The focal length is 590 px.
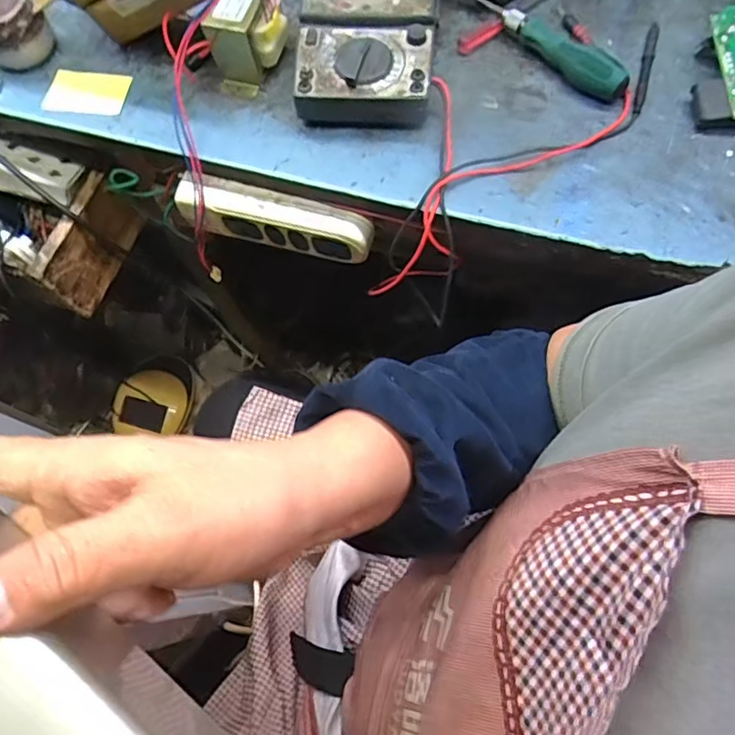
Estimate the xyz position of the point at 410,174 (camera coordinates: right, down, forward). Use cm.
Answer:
(3.4, -15.5, 46.5)

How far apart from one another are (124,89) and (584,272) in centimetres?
42.3

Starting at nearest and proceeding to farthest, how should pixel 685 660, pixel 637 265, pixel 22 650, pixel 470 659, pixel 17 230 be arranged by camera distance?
1. pixel 22 650
2. pixel 685 660
3. pixel 470 659
4. pixel 637 265
5. pixel 17 230

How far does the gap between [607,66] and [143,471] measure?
459 millimetres

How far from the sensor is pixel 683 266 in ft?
1.402

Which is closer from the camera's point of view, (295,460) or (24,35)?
(295,460)

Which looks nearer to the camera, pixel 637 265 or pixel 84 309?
pixel 637 265

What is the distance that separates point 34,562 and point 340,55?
422mm

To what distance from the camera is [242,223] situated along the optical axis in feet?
1.707

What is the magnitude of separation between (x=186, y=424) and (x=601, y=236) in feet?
2.865

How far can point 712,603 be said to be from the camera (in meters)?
0.205

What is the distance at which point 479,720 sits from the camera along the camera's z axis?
0.932 ft

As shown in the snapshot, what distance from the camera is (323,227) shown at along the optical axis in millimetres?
487

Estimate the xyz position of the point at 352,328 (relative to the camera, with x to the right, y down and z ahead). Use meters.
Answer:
(-0.029, -0.076, 1.129)

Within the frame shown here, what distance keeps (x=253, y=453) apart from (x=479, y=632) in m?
0.144

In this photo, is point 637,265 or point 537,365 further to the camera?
point 637,265

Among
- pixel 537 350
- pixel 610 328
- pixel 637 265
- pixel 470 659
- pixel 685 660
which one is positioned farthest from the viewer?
pixel 637 265

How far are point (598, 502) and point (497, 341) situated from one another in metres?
0.144

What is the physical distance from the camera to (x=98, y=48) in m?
0.538

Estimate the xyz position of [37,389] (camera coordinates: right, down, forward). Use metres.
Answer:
(-0.652, 0.042, 1.173)

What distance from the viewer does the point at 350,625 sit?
496 millimetres

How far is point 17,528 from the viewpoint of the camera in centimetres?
24.0

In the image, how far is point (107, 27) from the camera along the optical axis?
510mm
